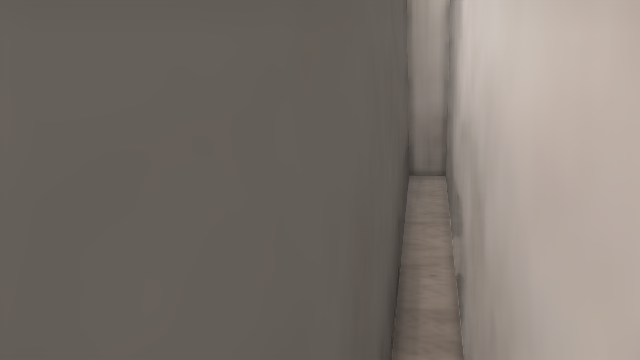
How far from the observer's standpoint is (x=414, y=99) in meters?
2.07

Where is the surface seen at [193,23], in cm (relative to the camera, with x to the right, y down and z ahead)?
(-5.2, -6.5, 16.4)

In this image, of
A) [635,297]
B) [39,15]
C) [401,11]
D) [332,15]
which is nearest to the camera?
[39,15]

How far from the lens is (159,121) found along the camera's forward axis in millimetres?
143

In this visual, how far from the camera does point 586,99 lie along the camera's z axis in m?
0.27

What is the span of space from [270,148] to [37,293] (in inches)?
6.28

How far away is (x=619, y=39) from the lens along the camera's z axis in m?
0.23

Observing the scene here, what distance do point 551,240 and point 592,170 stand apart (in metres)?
0.11

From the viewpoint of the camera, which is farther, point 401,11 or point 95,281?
point 401,11

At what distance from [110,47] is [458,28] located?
1.45 m

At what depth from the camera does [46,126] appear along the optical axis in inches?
3.96

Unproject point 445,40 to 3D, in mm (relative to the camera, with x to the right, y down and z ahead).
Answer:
(606, -674, 1914)

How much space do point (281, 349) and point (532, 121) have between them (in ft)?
1.10

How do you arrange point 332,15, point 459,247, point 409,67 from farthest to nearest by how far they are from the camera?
point 409,67 → point 459,247 → point 332,15

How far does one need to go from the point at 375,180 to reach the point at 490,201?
205 millimetres

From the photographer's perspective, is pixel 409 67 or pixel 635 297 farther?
pixel 409 67

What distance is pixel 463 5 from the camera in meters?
1.19

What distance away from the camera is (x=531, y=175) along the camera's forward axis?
416mm

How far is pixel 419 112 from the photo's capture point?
2089 mm

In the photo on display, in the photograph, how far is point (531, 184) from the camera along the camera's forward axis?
0.42 m

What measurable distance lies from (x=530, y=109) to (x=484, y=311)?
1.516 feet

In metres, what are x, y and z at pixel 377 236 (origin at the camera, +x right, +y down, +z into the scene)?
(0.115, 0.113, 0.792)
